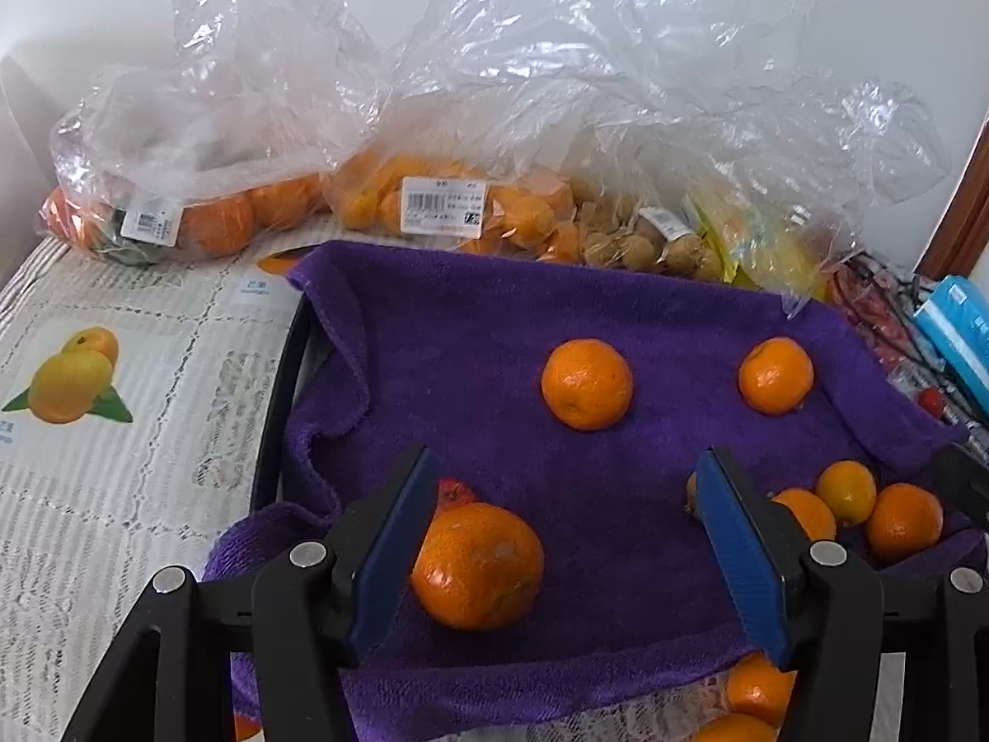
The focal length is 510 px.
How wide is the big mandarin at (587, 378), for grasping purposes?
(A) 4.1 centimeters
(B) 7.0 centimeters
(A) 4.1 centimeters
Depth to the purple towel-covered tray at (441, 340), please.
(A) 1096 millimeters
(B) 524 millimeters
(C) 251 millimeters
(C) 251 millimeters
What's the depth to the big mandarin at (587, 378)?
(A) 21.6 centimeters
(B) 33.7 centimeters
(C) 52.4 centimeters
(A) 21.6 centimeters
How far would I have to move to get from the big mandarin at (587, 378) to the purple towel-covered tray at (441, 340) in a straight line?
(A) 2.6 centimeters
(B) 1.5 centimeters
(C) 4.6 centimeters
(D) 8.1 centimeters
(D) 8.1 centimeters
